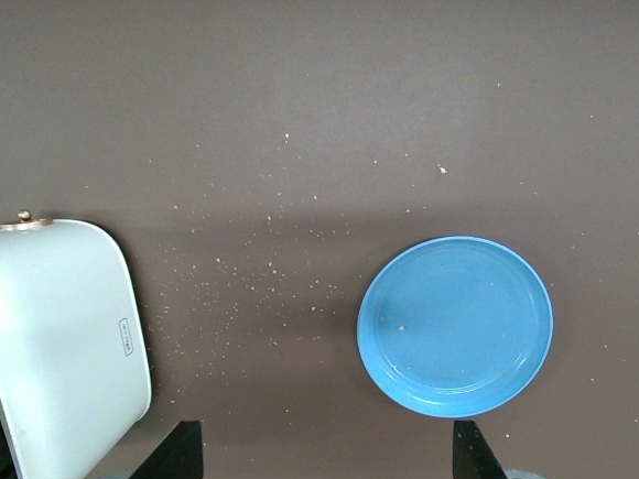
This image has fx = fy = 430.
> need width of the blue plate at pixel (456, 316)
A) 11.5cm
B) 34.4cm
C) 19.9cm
C
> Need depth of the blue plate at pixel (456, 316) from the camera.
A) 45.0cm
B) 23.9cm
A
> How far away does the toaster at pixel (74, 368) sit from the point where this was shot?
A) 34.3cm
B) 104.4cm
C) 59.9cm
A
